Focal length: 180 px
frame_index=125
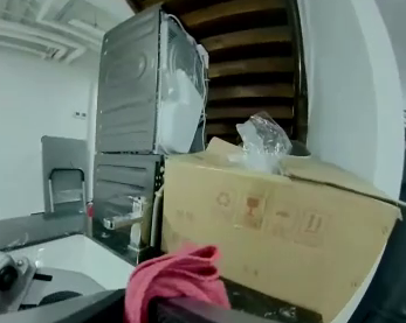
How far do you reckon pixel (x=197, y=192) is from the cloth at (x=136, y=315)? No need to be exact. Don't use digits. fourteen inches
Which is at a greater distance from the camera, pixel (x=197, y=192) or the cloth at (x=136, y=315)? pixel (x=197, y=192)
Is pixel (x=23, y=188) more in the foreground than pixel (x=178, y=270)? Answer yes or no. no
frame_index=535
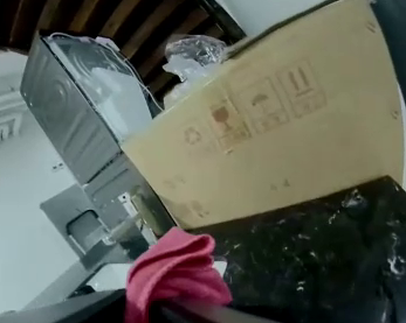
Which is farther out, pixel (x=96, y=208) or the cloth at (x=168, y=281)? pixel (x=96, y=208)
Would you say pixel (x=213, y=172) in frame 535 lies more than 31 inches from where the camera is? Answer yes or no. no
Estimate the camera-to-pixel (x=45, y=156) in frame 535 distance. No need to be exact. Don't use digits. seventy-three inches
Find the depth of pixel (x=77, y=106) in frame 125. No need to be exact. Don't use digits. eighty-three inches
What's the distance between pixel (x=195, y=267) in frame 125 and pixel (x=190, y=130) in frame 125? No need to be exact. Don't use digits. thirty-seven inches
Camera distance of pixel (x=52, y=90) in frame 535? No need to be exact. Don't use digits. twenty-eight inches
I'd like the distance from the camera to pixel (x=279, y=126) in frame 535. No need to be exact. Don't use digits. eleven inches
